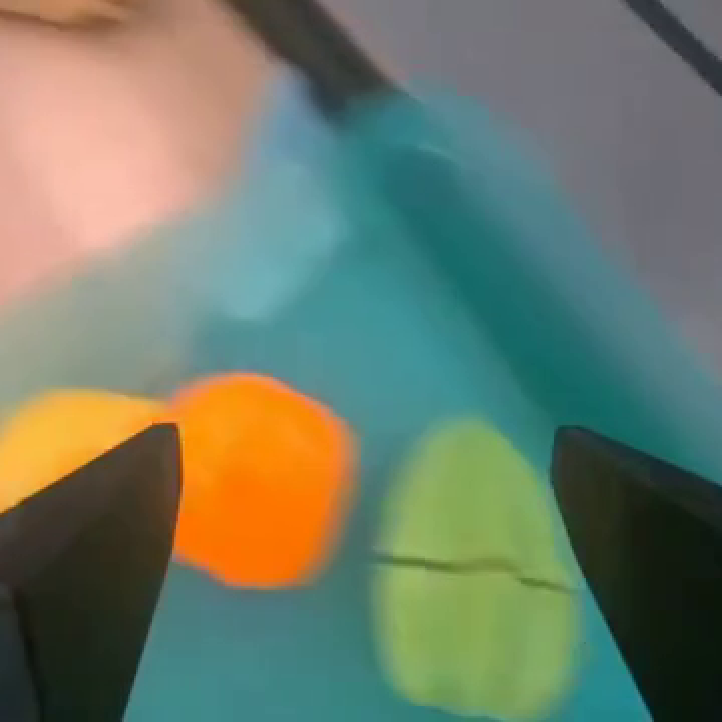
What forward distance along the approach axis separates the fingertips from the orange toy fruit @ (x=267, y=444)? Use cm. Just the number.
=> 4.6
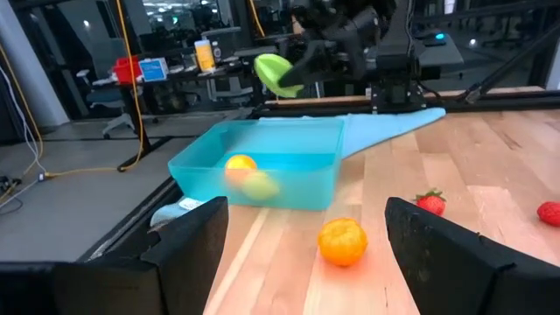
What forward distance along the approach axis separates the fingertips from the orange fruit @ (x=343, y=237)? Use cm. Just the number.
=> 14.5
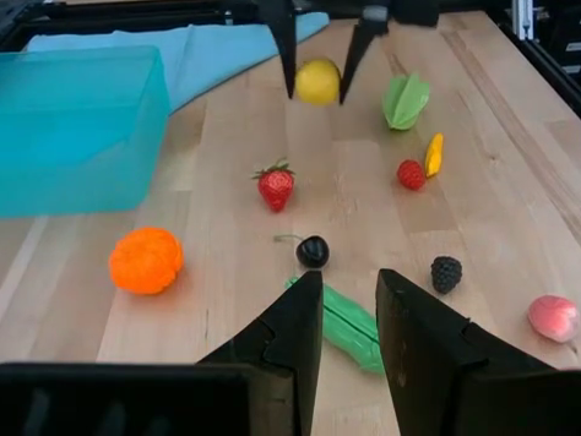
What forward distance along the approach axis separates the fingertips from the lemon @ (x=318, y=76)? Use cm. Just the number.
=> 28.4
